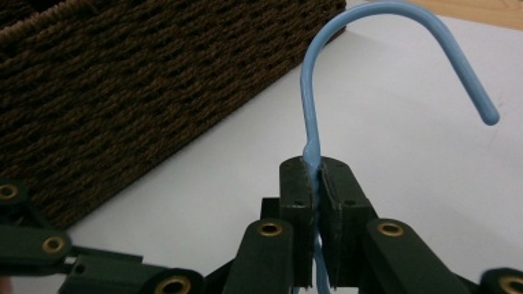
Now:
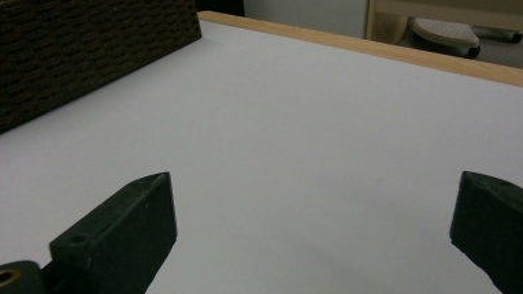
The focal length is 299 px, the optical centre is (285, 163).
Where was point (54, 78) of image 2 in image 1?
[124, 145]
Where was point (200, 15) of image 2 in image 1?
out of view
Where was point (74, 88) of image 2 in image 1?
[156, 152]
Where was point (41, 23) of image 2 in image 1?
[97, 54]
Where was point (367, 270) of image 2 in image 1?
out of view
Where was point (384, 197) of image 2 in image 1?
out of view
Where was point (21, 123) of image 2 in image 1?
[80, 221]
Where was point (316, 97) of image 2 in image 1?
out of view
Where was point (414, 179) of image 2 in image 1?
out of view
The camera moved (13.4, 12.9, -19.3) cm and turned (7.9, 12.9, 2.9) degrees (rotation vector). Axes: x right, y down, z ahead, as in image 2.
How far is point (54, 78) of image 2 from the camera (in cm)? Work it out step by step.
Match in image 1: (124, 145)
Lens distortion: small
Corrected for the turn = (124, 145) rotated by (-7.9, -12.9, -2.9) degrees = (23, 198)
Parallax in y = 198 - 78 = 120 px
Pixels from centre = 198 - 163 = 35 px
Depth = (focal length · move down - pixels from centre · move ahead) / parallax = (299 · 12.9 - 35 · (-19.3)) / 120 = (3857.1 - (-675.5)) / 120 = 4532.6 / 120 = 37.8 cm
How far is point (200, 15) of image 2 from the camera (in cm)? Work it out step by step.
Match in image 1: out of view, so can't triangulate
Depth by eye ≈ 65.0 cm
